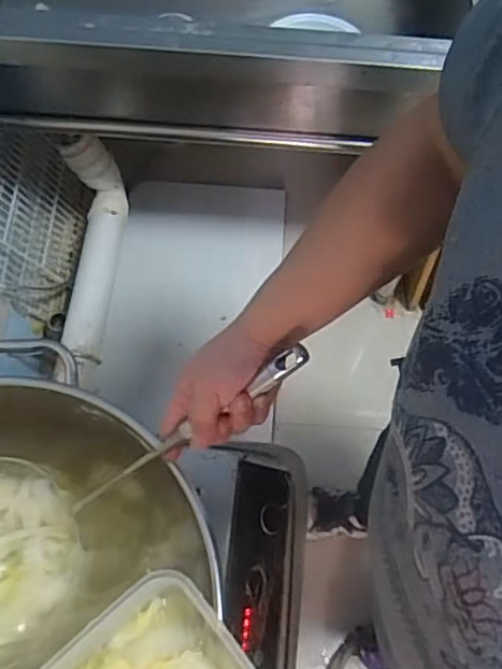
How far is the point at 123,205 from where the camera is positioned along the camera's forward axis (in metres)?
1.343

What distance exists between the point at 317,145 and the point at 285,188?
2.181ft

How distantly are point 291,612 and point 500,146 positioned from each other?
85.2 cm

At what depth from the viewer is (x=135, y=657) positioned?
0.489 m

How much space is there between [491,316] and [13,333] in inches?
40.46

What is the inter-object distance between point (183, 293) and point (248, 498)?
71.2 centimetres

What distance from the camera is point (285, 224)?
1.677 m

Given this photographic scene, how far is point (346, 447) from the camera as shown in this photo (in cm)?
135.0

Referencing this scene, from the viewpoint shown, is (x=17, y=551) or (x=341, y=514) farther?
(x=341, y=514)

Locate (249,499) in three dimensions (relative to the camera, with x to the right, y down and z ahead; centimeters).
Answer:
(0.0, 21.7, 85.4)

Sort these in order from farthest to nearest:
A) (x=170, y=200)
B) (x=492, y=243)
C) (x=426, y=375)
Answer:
1. (x=170, y=200)
2. (x=426, y=375)
3. (x=492, y=243)

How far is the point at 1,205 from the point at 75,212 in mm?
230

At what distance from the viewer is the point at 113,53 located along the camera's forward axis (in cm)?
76.5

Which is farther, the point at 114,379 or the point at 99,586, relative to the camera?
the point at 114,379

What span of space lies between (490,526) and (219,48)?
66.8 cm

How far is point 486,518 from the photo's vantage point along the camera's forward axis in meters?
0.255

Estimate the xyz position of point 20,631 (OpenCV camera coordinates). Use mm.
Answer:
(-197, 254, 568)

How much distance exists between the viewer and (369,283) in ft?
1.525

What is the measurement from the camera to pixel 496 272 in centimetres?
24.9

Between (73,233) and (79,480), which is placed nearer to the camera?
(79,480)

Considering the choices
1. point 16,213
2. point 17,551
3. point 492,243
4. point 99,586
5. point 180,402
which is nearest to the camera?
point 492,243

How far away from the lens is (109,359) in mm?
1382

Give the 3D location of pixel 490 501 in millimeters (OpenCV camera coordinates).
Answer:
(96, 66, 253)
